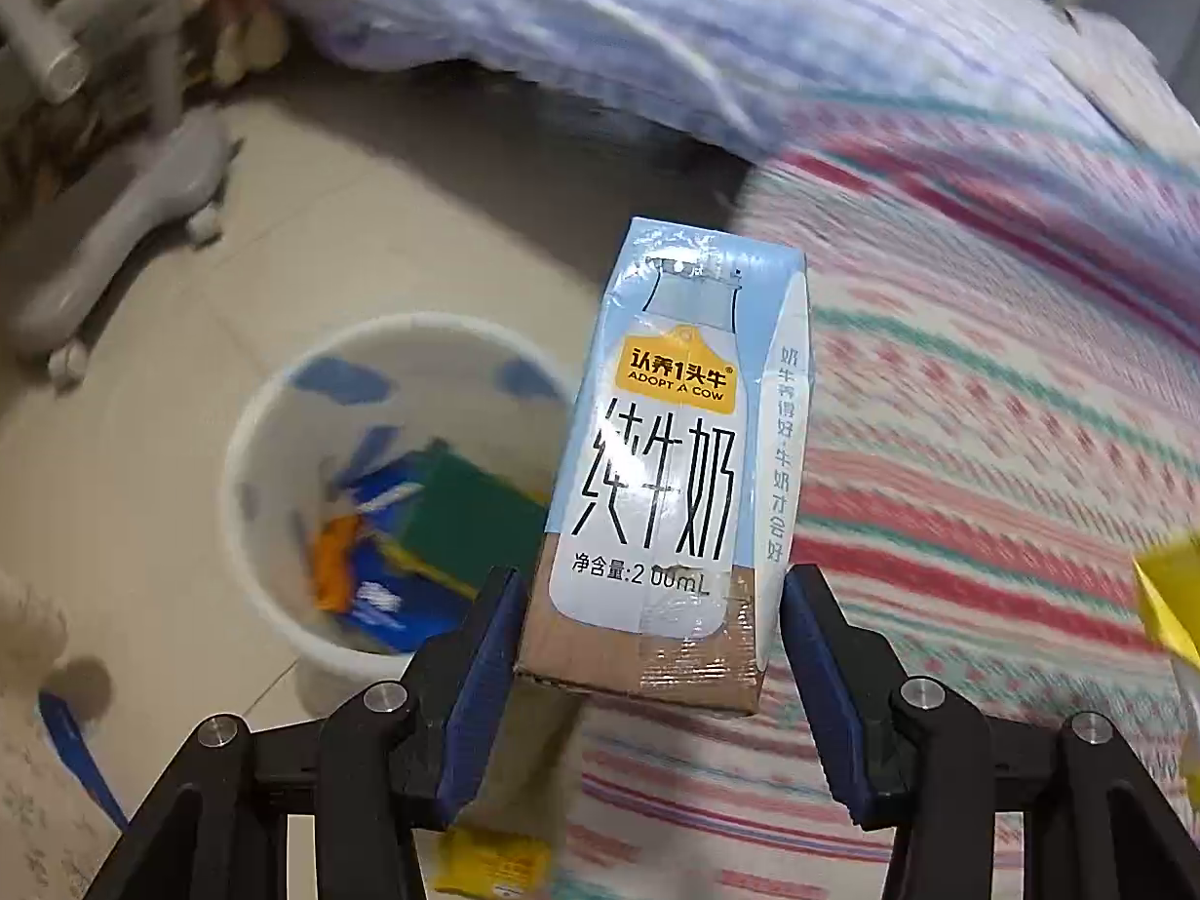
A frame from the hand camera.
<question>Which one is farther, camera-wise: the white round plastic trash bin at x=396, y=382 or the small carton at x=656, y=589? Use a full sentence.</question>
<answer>For the white round plastic trash bin at x=396, y=382 versus the small carton at x=656, y=589, the deeper object is the white round plastic trash bin.</answer>
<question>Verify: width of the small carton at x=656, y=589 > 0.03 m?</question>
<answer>yes</answer>
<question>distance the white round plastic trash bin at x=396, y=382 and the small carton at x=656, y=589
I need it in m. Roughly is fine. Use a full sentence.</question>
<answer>From the white round plastic trash bin at x=396, y=382 to the small carton at x=656, y=589 it is 0.27 m.</answer>
